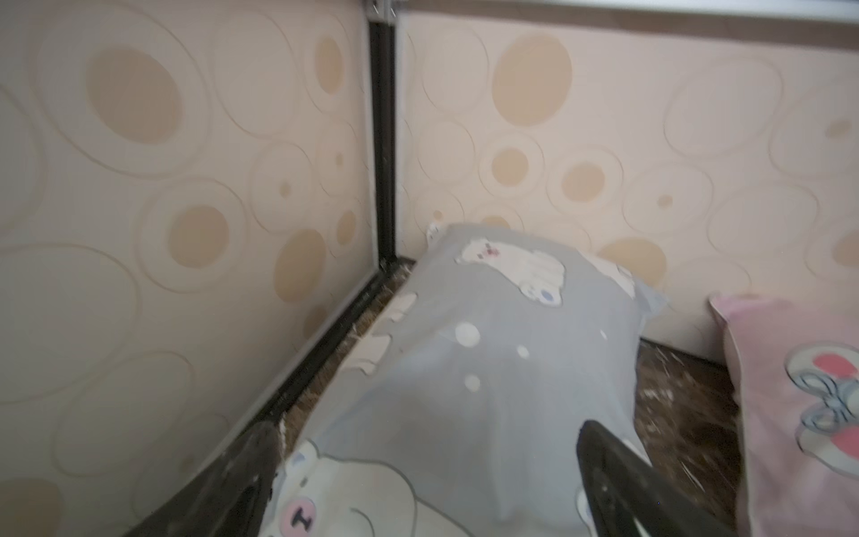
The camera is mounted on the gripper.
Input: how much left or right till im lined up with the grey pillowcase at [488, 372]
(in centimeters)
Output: right: 4.9
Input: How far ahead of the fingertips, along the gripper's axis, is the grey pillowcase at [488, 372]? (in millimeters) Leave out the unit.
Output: 114
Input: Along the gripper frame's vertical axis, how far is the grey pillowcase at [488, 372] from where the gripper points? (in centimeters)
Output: down: 8.8
